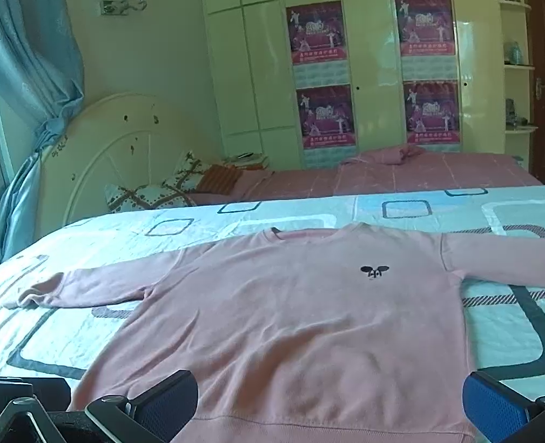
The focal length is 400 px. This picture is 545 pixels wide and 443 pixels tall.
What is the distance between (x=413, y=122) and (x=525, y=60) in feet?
3.814

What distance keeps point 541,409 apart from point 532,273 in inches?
21.72

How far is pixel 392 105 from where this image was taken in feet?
8.686

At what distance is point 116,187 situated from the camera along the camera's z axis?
175.1 centimetres

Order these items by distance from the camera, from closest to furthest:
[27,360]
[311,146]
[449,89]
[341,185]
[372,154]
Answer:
[27,360] → [341,185] → [372,154] → [449,89] → [311,146]

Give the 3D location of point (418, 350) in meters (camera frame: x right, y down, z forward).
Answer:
(0.163, 0.143, 0.415)

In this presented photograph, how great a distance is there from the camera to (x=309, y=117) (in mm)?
2826

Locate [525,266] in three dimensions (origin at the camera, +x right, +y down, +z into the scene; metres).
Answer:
(0.389, 0.060, 0.533)

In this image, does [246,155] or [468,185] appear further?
[246,155]

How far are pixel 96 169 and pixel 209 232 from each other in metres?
0.997

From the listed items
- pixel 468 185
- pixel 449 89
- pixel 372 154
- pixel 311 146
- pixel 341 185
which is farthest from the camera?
pixel 311 146

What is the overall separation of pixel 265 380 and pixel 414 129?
2595 mm

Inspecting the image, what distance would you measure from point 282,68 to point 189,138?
0.852 m

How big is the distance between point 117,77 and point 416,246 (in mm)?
1745

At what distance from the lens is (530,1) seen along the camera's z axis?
2.420m

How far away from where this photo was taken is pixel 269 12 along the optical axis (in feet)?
8.541

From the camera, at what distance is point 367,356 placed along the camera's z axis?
424 millimetres

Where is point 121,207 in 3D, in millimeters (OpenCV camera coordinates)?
(-668, -75, 1695)

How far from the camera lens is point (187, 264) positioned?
74.7 cm

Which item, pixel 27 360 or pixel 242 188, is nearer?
pixel 27 360

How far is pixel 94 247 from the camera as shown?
3.063ft

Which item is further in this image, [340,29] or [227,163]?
[227,163]

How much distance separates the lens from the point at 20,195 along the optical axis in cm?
122.7
